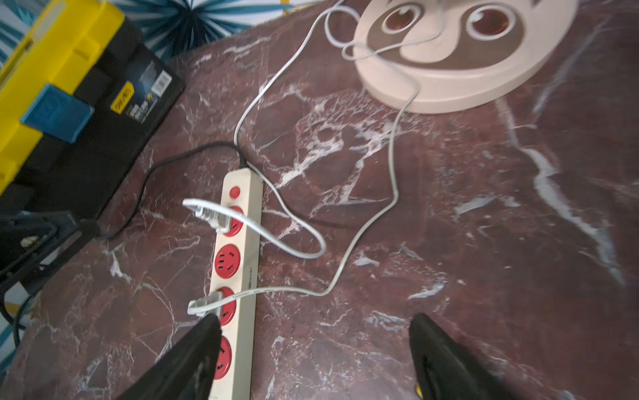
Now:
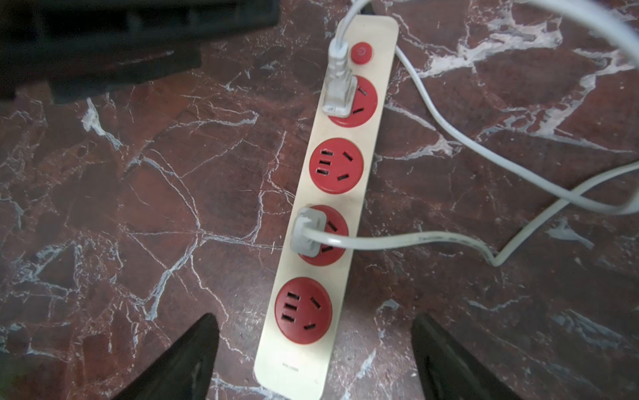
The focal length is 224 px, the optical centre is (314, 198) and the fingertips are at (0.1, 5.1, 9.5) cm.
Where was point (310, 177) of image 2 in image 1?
[215, 272]
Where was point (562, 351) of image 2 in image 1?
[375, 341]
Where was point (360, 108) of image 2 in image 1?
[235, 224]
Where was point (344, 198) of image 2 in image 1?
[232, 279]
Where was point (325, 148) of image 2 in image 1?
[221, 252]
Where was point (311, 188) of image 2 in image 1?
[216, 278]
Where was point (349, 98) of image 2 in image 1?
[224, 223]
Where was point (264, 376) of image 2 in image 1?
out of view
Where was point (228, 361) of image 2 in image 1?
out of view
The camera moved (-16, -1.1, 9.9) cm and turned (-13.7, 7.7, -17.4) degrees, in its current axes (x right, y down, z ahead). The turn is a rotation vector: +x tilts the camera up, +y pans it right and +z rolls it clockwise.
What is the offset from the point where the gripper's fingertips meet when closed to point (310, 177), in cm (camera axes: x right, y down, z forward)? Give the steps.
Same point in image 1: (215, 272)
Lens distortion: small
Without the rotation = (215, 272) rotated by (13.7, -7.7, 17.4) degrees = (170, 182)
Disparity in x = 170 − 310 = -140 px
Pixels from centre = 170 − 314 = -144 px
Depth = (focal length × move right − pixels from centre × move ahead) ÷ disparity = (224 × (-16) − (-144) × 9.9) ÷ (-140) = (-3584 − (-1425.6)) ÷ (-140) = -2158.4 ÷ (-140) = 15.4 cm
Right of the camera = (x − centre x) × depth ÷ focal length = (310 − 314) × 15.4 ÷ 224 = -0.3 cm
Down from the camera = (y − centre y) × depth ÷ focal length = (177 − 198) × 15.4 ÷ 224 = -1.4 cm
Offset = (right, down, depth) − fingertips = (-0.3, -1.4, 15.4) − (0.1, 5.1, 9.5) = (-0.4, -6.5, 5.9) cm
Between the fingers? no
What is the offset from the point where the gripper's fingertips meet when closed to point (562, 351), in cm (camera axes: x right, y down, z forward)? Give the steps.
Same point in image 1: (375, 341)
Lens distortion: small
Without the rotation = (375, 341) rotated by (13.7, -7.7, 17.4) degrees = (307, 279)
Disparity in x = 307 − 562 = -255 px
Pixels from centre = 307 − 314 = -7 px
Depth = (focal length × move right − pixels from centre × move ahead) ÷ disparity = (224 × (-16) − (-7) × 9.9) ÷ (-255) = (-3584 − (-69.3)) ÷ (-255) = -3514.7 ÷ (-255) = 13.8 cm
Right of the camera ≈ 15.3 cm
Down from the camera ≈ 8.8 cm
Offset = (right, down, depth) − fingertips = (15.3, 8.8, 13.8) − (0.1, 5.1, 9.5) = (15.2, 3.7, 4.3) cm
Between the fingers? no
